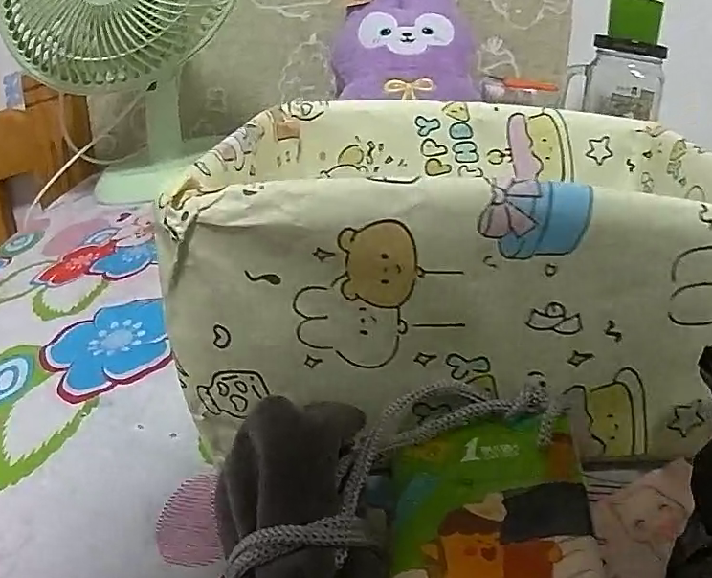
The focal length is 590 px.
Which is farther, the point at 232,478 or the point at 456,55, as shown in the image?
the point at 456,55

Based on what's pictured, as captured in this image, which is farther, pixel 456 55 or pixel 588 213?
pixel 456 55

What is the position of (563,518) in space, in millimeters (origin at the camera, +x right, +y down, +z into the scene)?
(50, 56, 130)

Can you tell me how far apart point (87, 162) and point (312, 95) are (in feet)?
0.929

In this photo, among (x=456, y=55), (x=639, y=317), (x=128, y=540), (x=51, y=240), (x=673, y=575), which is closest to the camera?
(x=673, y=575)

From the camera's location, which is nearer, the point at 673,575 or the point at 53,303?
the point at 673,575

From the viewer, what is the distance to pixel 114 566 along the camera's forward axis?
6.51 inches

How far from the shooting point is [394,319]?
160mm

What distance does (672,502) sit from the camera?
6.22 inches

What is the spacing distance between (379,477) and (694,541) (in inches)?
3.36

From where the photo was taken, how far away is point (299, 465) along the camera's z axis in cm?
13.4

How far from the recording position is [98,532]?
0.179m

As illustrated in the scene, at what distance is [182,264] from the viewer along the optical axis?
15.3cm

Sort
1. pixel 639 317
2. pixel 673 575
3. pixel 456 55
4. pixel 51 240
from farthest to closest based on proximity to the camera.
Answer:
pixel 456 55, pixel 51 240, pixel 639 317, pixel 673 575

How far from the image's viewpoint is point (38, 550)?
172mm

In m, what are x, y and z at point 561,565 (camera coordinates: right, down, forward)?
(0.046, 0.063, 0.118)

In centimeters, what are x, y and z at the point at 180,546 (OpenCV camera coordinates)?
(-6.0, 7.8, 17.1)

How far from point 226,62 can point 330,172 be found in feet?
1.446

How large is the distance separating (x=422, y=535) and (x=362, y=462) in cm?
2.4

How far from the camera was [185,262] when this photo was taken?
15.3 cm

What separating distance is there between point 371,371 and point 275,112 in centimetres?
16.0

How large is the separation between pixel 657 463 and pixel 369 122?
202 mm

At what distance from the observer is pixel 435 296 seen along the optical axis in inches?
6.11
